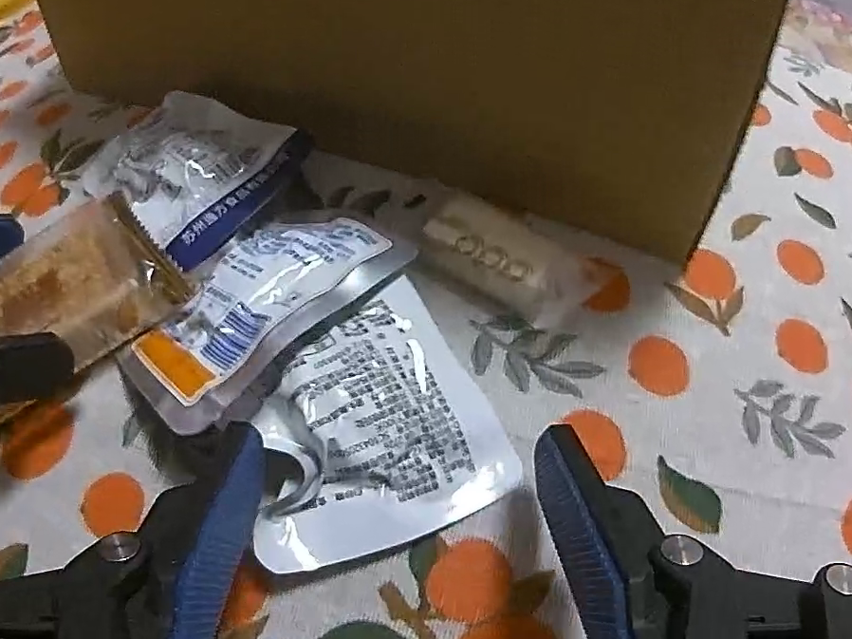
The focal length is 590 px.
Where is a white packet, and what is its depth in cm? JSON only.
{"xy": [411, 443], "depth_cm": 12.7}
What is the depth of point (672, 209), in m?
0.156
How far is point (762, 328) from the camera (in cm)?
15.4
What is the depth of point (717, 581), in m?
0.065
